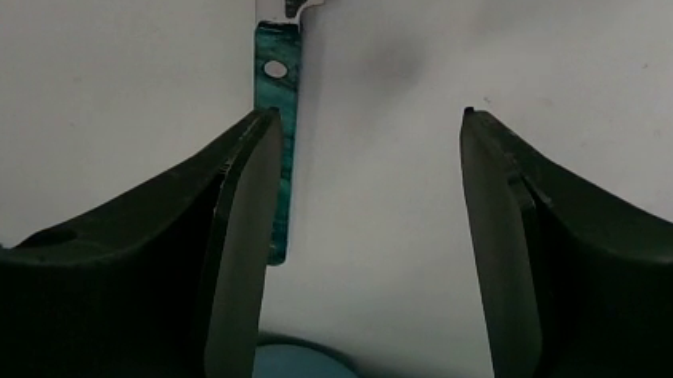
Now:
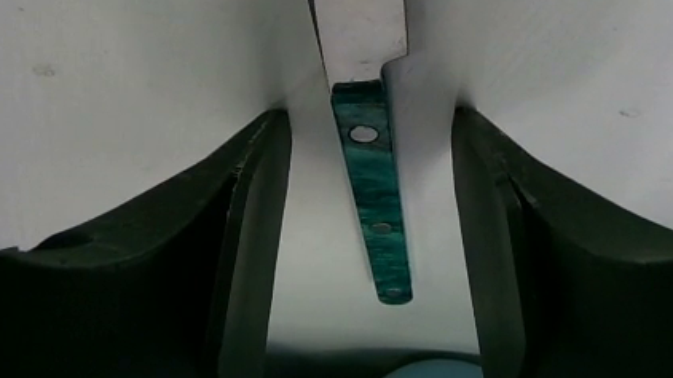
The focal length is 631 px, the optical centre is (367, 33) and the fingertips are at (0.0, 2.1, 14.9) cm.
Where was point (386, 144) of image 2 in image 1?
[292, 83]
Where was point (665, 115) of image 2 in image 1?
[519, 106]
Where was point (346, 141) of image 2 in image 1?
[259, 73]
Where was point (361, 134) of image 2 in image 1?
[273, 69]
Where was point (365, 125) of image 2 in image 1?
[278, 60]
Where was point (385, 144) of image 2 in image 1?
[291, 83]
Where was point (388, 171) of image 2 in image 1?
[289, 111]
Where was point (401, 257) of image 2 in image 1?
[283, 209]
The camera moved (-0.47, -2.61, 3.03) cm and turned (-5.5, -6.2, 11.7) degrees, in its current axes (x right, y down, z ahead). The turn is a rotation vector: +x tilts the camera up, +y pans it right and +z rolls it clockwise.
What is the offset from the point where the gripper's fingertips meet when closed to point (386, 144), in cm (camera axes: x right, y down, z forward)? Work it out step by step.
Match in image 1: (292, 83)
Lens distortion: small
With the camera's turn undone = (292, 83) rotated by (5.5, 6.2, -11.7) degrees = (366, 30)
Parallax in y = 30 - 144 = -114 px
Pixels from centre = 30 - 33 = -3 px
Depth = (focal length * move down - pixels from centre * move ahead) / parallax = (631 * (-2.61) - (-3) * 3.03) / (-114) = (-1646.91 - (-9.09)) / (-114) = -1637.82 / (-114) = 14.4 cm
Right of the camera = (x - centre x) * depth / focal length = (386 - 367) * 14.4 / 631 = 0.4 cm
Down from the camera = (y - centre y) * depth / focal length = (144 - 33) * 14.4 / 631 = 2.5 cm
Offset = (right, down, depth) - fingertips = (0.4, 2.5, 14.4) - (0.0, 2.1, 14.9) = (0.4, 0.4, -0.5) cm
Between the fingers? yes
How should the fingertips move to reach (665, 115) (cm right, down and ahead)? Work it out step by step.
Match in image 1: (519, 106)
Lens distortion: small
With the camera's turn undone = (519, 106) rotated by (5.5, 6.2, -11.7) degrees = (598, 7)
Parallax in y = 7 - 115 = -108 px
Pixels from centre = 7 - 33 = -26 px
Depth = (focal length * move down - pixels from centre * move ahead) / parallax = (631 * (-2.61) - (-26) * 3.03) / (-108) = (-1646.91 - (-78.78)) / (-108) = -1568.13 / (-108) = 14.5 cm
Right of the camera = (x - centre x) * depth / focal length = (665 - 367) * 14.5 / 631 = 6.8 cm
Down from the camera = (y - centre y) * depth / focal length = (115 - 33) * 14.5 / 631 = 1.9 cm
Offset = (right, down, depth) - fingertips = (6.8, 1.9, 14.5) - (0.0, 2.1, 14.9) = (6.8, -0.2, -0.4) cm
Between the fingers? no
